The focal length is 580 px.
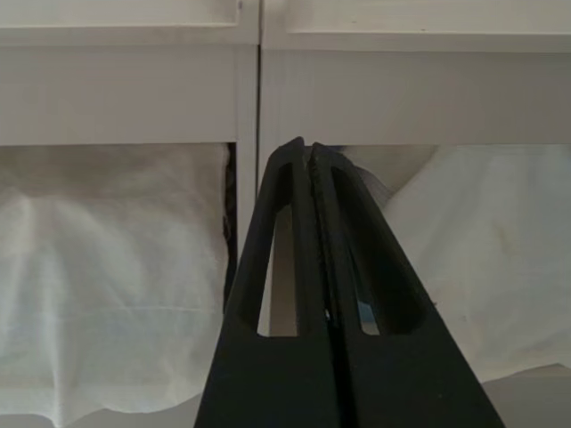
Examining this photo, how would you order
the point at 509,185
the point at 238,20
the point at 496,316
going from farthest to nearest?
the point at 496,316
the point at 509,185
the point at 238,20

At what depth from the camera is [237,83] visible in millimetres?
410

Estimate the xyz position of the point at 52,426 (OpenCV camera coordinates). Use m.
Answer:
(-0.302, 0.274, 0.747)

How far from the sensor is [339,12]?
1.292 ft

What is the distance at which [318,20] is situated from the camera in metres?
0.38

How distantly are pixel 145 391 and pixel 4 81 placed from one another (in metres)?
0.46

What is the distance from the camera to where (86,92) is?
0.40 meters

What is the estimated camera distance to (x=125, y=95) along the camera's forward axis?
0.41 metres

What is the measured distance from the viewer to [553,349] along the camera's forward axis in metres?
0.77

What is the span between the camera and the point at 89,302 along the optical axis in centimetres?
68.3

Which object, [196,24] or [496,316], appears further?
[496,316]

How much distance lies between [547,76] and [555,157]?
0.785 ft

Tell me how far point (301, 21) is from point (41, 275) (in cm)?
44.8

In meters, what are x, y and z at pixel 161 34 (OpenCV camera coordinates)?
(-0.081, -0.118, 0.370)

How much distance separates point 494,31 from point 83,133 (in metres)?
0.30

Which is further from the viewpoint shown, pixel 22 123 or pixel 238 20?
pixel 22 123

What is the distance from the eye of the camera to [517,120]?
0.45 metres

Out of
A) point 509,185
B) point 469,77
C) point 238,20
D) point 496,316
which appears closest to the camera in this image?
point 238,20

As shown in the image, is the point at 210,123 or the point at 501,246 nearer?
the point at 210,123

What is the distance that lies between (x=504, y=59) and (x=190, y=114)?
0.740ft

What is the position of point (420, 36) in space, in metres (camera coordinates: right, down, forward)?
(0.089, -0.118, 0.382)

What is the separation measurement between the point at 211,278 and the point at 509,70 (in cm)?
43.1

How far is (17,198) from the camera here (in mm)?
633
